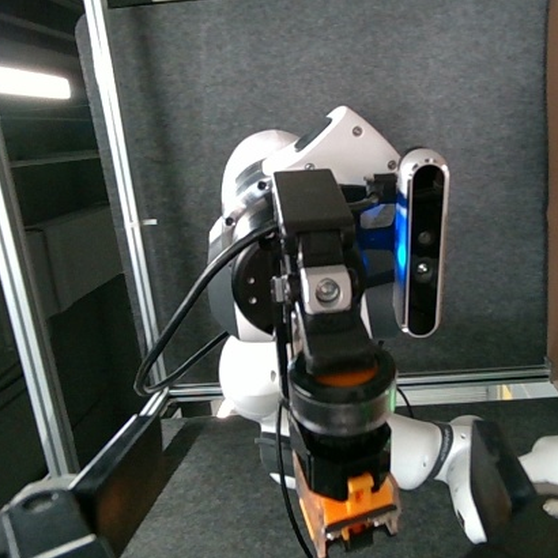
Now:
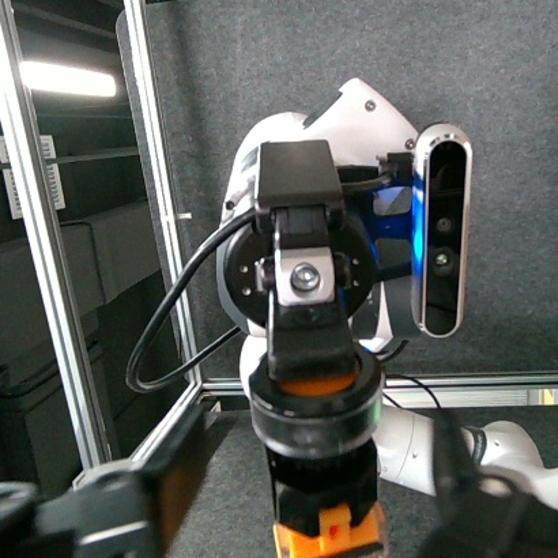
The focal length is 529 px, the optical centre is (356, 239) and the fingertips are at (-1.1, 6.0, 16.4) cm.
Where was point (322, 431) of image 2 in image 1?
[353, 414]
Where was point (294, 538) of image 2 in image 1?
[326, 502]
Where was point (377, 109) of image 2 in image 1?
[363, 134]
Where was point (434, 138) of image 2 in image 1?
[416, 162]
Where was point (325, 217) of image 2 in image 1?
[340, 239]
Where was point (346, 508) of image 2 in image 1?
[369, 476]
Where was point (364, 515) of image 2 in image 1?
[381, 482]
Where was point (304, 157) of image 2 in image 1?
[316, 186]
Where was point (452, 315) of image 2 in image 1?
[431, 317]
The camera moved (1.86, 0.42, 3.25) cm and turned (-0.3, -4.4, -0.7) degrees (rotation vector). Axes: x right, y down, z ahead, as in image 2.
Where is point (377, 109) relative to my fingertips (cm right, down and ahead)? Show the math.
Match in image 1: (363, 134)
Lens distortion: small
Corrected for the turn = (363, 134) rotated by (0.3, 4.4, 0.7) degrees = (405, 131)
Disparity in x = 405 - 377 = 28 px
Pixels from centre = 405 - 356 = 49 px
Depth = (focal length * move right - pixels from centre * move ahead) / disparity = (529 * 1.86 - 49 * 3.25) / 28 = (983.94 - 159.25) / 28 = 824.69 / 28 = 29.5 cm
Right of the camera = (x - centre x) * depth / focal length = (377 - 356) * 29.5 / 529 = 1.2 cm
Down from the camera = (y - centre y) * depth / focal length = (109 - 239) * 29.5 / 529 = -7.2 cm
Offset = (right, down, depth) - fingertips = (1.2, -7.2, 29.5) - (-1.1, 6.0, 16.4) = (2.3, -13.2, 13.1) cm
Would the fingertips close on that exact spot? no
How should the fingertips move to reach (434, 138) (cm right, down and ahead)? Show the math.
Match in image 1: (416, 162)
Lens distortion: small
Corrected for the turn = (416, 162) rotated by (0.3, 4.4, 0.7) degrees = (459, 159)
Disparity in x = 459 - 434 = 25 px
Pixels from centre = 459 - 356 = 103 px
Depth = (focal length * move right - pixels from centre * move ahead) / disparity = (529 * 1.86 - 103 * 3.25) / 25 = (983.94 - 334.75) / 25 = 649.19 / 25 = 26.0 cm
Right of the camera = (x - centre x) * depth / focal length = (434 - 356) * 26.0 / 529 = 3.8 cm
Down from the camera = (y - centre y) * depth / focal length = (138 - 239) * 26.0 / 529 = -5.0 cm
Offset = (right, down, depth) - fingertips = (3.8, -5.0, 26.0) - (-1.1, 6.0, 16.4) = (4.9, -11.0, 9.6) cm
Would the fingertips close on that exact spot? no
